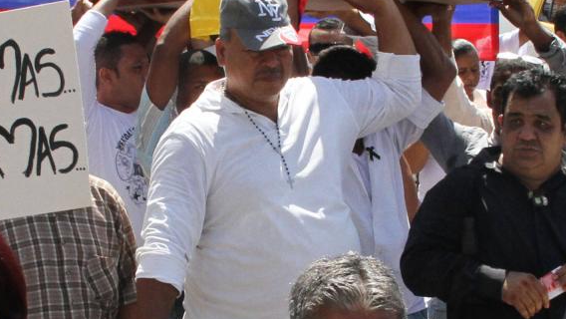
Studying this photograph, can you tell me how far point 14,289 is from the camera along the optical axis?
2721 mm

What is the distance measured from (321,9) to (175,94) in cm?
76

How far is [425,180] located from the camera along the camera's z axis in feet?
21.0

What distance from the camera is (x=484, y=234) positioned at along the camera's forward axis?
160 inches

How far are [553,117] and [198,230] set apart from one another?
3.77 ft

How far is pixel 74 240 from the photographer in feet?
13.7

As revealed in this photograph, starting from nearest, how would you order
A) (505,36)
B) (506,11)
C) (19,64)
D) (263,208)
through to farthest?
(19,64)
(263,208)
(506,11)
(505,36)

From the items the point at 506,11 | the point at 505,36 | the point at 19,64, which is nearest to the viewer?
the point at 19,64

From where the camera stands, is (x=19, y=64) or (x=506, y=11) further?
(x=506, y=11)

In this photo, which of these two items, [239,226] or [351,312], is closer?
[351,312]

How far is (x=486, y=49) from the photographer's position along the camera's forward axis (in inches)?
335

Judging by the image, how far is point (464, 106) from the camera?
6.29 meters

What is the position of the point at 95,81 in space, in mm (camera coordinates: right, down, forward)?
(-783, -327, 5426)

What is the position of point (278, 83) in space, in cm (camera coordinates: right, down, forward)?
(-1, -24, 407)

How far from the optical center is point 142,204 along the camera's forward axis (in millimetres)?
5365

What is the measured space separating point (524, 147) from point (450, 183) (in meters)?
0.25

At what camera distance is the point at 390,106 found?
4.33 metres

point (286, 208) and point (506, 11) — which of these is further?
point (506, 11)

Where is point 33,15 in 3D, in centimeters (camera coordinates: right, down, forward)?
(-51, -29, 264)

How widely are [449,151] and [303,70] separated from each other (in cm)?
64

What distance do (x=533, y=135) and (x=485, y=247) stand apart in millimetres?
373

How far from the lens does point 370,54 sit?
5.42 m

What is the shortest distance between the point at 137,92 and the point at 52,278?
1494 millimetres
